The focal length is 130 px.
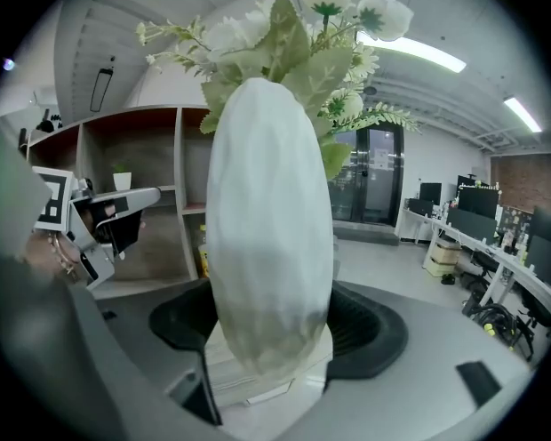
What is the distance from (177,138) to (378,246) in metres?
3.087

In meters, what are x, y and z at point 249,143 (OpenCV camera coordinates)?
(-0.014, -0.042, 0.066)

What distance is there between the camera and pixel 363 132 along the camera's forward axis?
7.460ft

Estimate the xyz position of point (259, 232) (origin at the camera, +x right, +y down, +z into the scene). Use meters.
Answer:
(-0.009, 0.006, 0.069)

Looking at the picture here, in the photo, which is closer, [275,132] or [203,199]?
[275,132]

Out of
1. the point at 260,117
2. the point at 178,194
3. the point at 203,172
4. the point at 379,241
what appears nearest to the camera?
the point at 260,117

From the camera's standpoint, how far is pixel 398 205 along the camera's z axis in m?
2.261

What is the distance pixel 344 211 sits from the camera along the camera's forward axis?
285.2 cm

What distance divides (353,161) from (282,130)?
10.593 feet

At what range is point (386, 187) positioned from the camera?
7.778ft

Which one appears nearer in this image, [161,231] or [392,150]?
[161,231]

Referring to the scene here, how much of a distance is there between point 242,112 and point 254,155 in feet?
0.096

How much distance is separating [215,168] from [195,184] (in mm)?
387

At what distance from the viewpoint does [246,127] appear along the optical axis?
0.214 feet

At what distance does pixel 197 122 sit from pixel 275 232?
0.459 meters

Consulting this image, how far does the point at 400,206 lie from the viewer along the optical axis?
2222mm

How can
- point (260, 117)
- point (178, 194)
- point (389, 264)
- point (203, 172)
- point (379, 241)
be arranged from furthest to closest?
point (379, 241)
point (389, 264)
point (203, 172)
point (178, 194)
point (260, 117)

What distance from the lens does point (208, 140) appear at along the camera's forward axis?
0.364m

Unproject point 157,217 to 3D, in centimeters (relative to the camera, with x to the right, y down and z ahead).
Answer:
(-37.4, -0.8, 34.5)

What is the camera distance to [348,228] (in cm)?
276.4

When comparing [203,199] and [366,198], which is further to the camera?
[366,198]

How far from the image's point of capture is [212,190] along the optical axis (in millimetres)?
74

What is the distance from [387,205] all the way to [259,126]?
3455 millimetres
